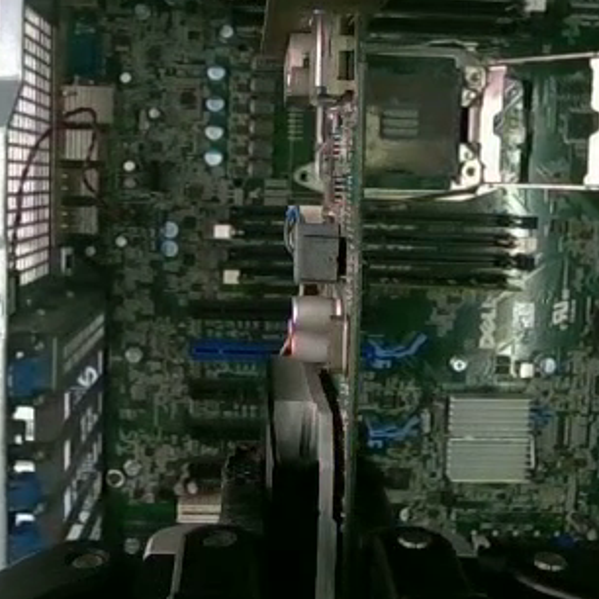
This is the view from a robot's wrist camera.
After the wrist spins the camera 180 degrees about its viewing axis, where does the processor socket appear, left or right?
left
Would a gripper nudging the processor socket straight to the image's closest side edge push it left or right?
right
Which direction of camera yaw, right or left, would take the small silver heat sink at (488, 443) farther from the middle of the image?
left
